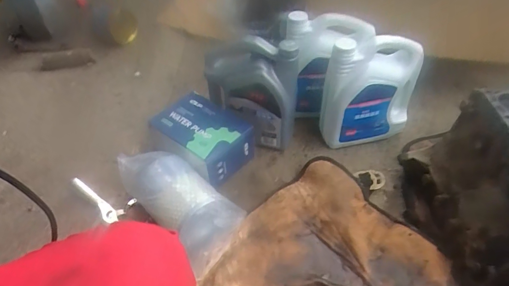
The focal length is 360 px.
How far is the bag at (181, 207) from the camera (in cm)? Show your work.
Edge pixels: (117, 157), (223, 247)
Actual size: about 31.0 cm
Size in pixels = sqrt((223 - 117)^2 + (247 - 157)^2) = 139 px
Depth = focal length * actual size / size in pixels = 360 * 31.0 / 139 = 80.3 cm
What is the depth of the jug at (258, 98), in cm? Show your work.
Edge pixels: (258, 36), (258, 145)
Actual size: about 27.8 cm
Size in pixels = 145 - 36 = 109 px
Depth = focal length * actual size / size in pixels = 360 * 27.8 / 109 = 91.8 cm
